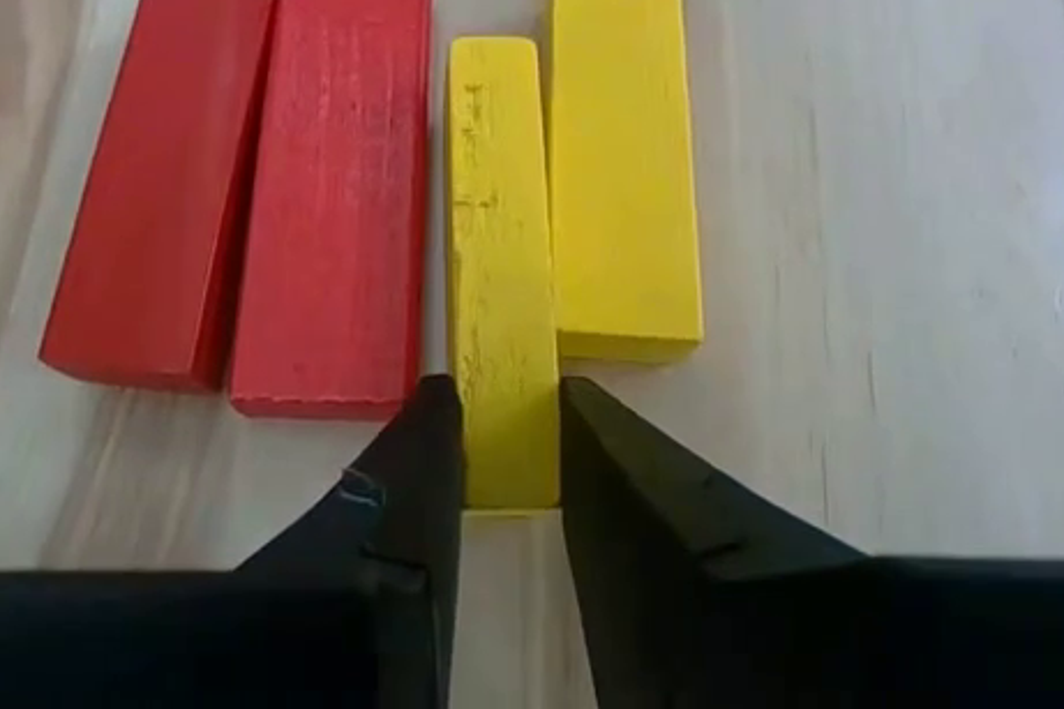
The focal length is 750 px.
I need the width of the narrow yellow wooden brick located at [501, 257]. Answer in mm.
Best guess: 15 millimetres.
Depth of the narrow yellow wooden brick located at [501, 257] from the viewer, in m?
Around 0.111 metres.
